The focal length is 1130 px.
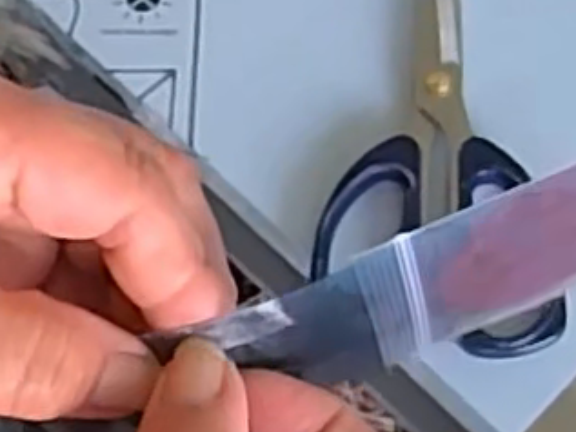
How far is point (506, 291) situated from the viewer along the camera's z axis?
0.256 meters

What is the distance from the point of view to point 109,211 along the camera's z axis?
0.213 m

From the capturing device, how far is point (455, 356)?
15.94 inches

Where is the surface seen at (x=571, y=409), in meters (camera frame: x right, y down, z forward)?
(0.103, 0.071, 0.403)

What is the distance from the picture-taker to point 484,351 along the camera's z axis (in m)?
0.406

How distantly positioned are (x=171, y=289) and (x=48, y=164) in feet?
0.112

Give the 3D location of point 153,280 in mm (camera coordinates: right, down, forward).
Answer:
(-26, 12, 221)

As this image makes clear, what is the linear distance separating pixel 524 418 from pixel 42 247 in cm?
21.9

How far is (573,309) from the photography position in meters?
0.408

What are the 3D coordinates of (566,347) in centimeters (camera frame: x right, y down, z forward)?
(10.3, 4.9, 40.9)

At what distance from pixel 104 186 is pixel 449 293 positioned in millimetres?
78

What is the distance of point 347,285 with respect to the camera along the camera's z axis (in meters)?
0.224

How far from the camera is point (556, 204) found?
22.9 centimetres

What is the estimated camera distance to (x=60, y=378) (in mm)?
209

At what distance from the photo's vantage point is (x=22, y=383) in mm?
206
